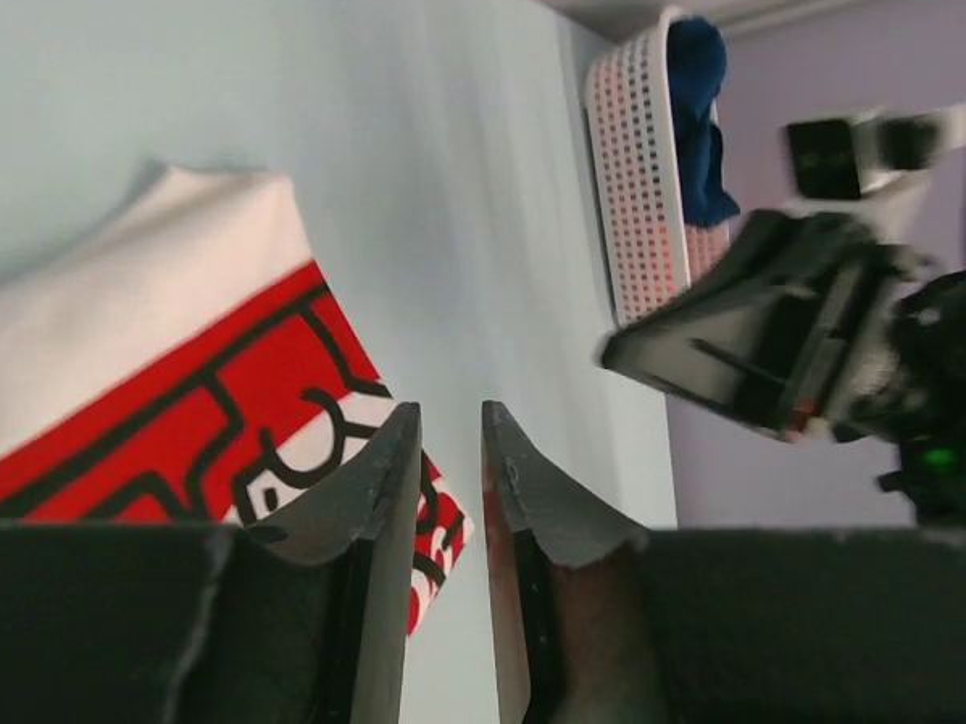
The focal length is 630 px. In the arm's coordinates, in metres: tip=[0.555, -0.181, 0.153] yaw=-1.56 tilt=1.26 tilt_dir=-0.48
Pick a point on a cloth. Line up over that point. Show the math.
Cloth: pixel (176, 373)
Spot straight below the gripper: (136, 408)
Offset right in the image ≈ 0.016 m
Offset up in the image ≈ 0.014 m
Image right, in the arm's axes = (cos(yaw), sin(yaw)) = (cos(-1.56), sin(-1.56)) = (0.011, -1.000)
Image up, in the arm's axes = (-sin(yaw), cos(yaw)) = (1.000, 0.011)
Move = offset right · image right + offset up · image up = 0.016 · (0.011, -1.000) + 0.014 · (1.000, 0.011) = (0.014, -0.016) m
New position = tip + move = (0.555, -0.181) + (0.014, -0.016) = (0.569, -0.197) m
Length of the move = √(0.014² + (-0.016)²) = 0.021 m
Already lined up (within 0.02 m)? 0.021 ≥ 0.02, so no
